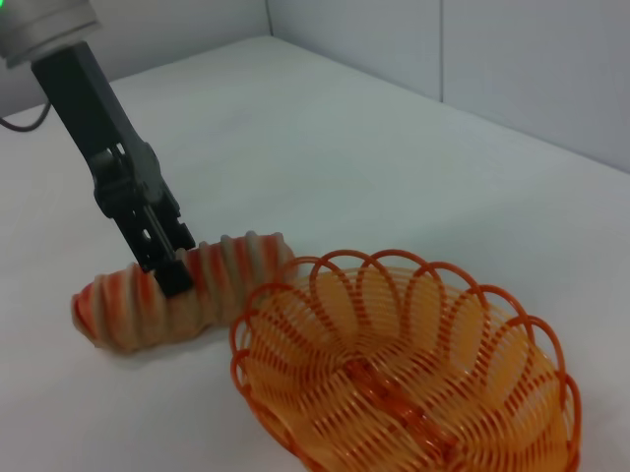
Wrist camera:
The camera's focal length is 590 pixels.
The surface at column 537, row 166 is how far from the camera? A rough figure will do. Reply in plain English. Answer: Seen from the camera, the surface at column 537, row 166 lies at a depth of 22 in.
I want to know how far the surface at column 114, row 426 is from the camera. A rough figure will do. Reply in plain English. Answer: The distance from the camera to the surface at column 114, row 426 is 15 in.
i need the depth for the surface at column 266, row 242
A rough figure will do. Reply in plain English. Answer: The image puts the surface at column 266, row 242 at a depth of 17 in.
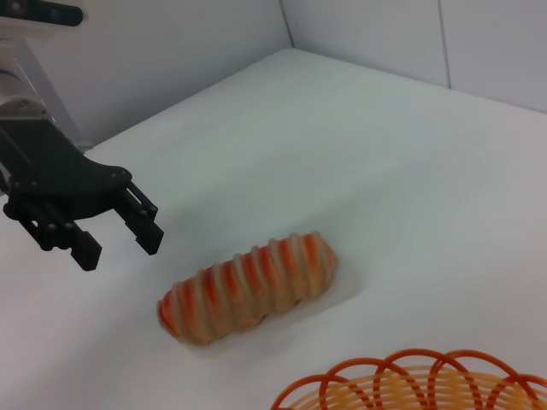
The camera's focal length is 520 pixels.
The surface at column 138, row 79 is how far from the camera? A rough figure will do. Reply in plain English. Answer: Seen from the camera, the surface at column 138, row 79 lies at a depth of 36 in.
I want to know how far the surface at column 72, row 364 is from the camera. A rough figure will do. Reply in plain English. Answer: The distance from the camera to the surface at column 72, row 364 is 19 in.
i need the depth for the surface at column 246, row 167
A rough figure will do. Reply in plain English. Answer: The image puts the surface at column 246, row 167 at a depth of 27 in.
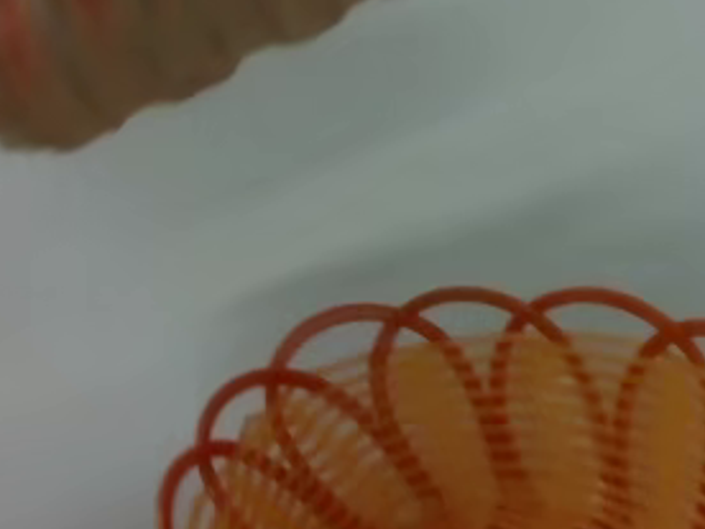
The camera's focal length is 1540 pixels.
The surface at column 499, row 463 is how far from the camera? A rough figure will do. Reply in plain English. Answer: Seen from the camera, the surface at column 499, row 463 lies at a depth of 16 in.
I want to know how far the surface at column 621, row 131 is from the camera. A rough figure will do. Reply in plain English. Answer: The distance from the camera to the surface at column 621, row 131 is 22 in.
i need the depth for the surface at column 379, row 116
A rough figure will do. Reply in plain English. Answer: The image puts the surface at column 379, row 116 at a depth of 23 in.
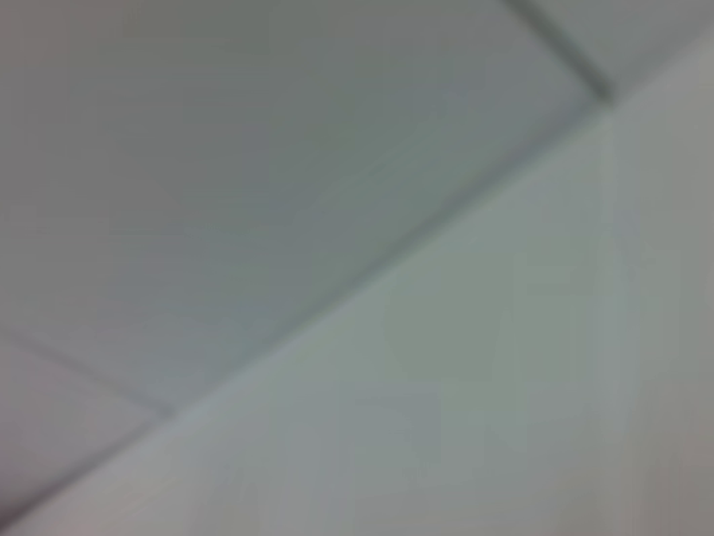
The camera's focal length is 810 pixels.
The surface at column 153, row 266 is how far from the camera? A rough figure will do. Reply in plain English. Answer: Seen from the camera, the surface at column 153, row 266 lies at a depth of 22 in.
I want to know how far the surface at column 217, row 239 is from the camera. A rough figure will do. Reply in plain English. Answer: The distance from the camera to the surface at column 217, row 239 is 21 in.
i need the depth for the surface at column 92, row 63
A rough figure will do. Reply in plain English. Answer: The image puts the surface at column 92, row 63 at a depth of 18 in.
